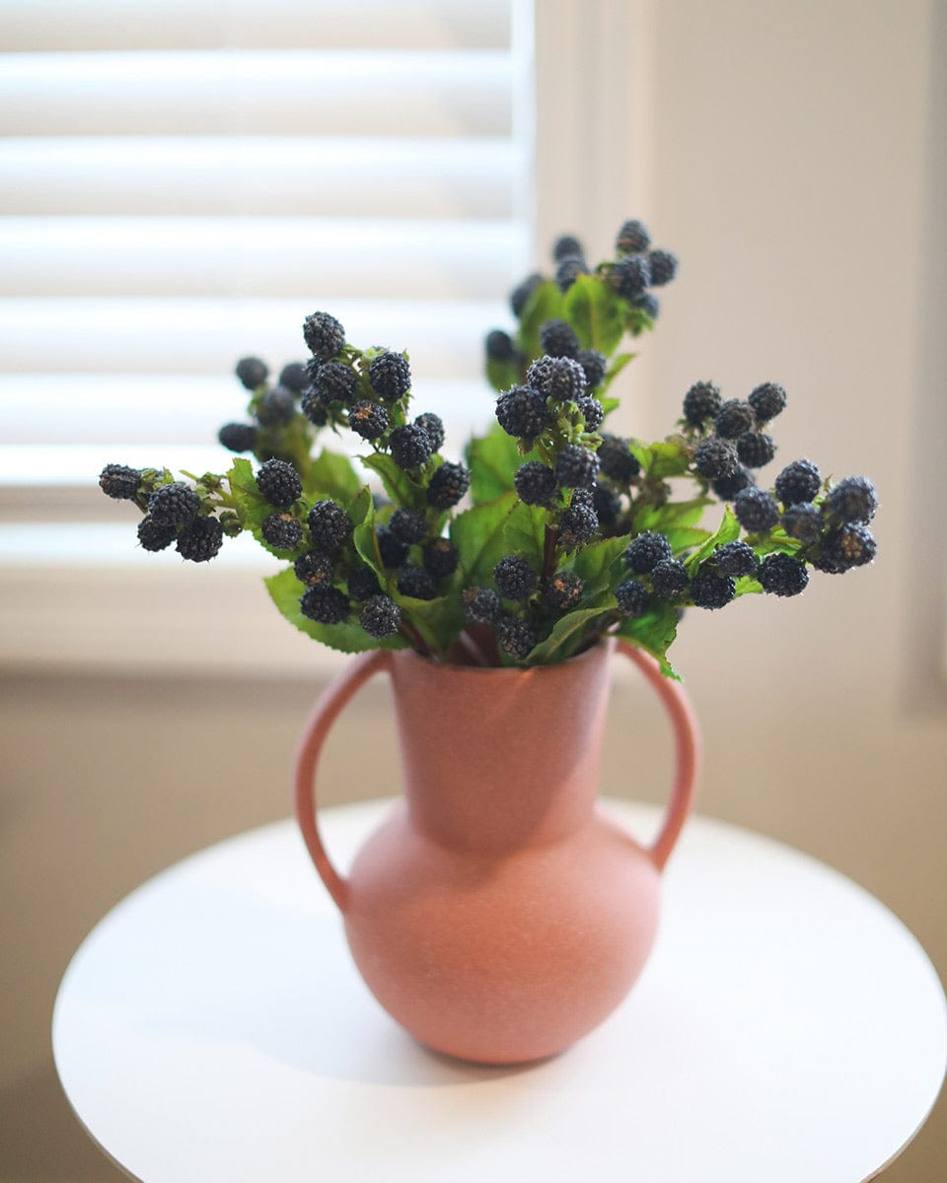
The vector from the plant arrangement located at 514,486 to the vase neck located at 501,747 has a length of 12.6 centimetres.
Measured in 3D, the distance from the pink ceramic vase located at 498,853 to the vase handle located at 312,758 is 10.4 centimetres.
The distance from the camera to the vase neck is 80.1 centimetres.
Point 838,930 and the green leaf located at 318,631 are 34.9 centimetres apart.
